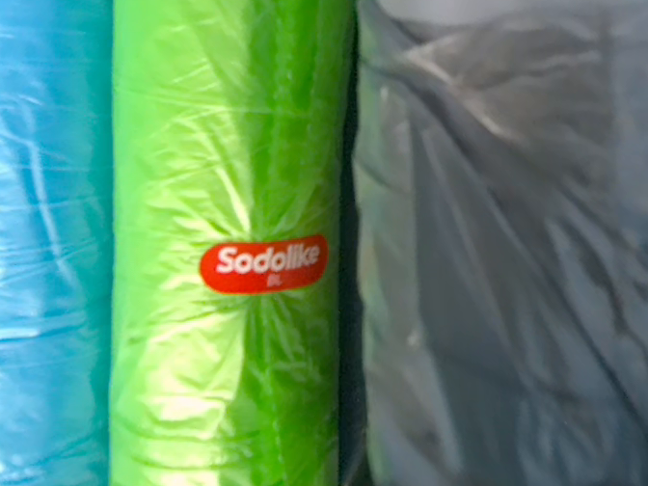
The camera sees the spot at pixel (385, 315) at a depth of 7.7 centimeters.
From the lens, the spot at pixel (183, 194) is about 12.2 centimeters away.
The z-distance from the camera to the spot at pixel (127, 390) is 13.6 centimeters.
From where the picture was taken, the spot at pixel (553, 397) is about 6.8 centimeters away.
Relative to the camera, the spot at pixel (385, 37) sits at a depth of 6.9 centimeters.
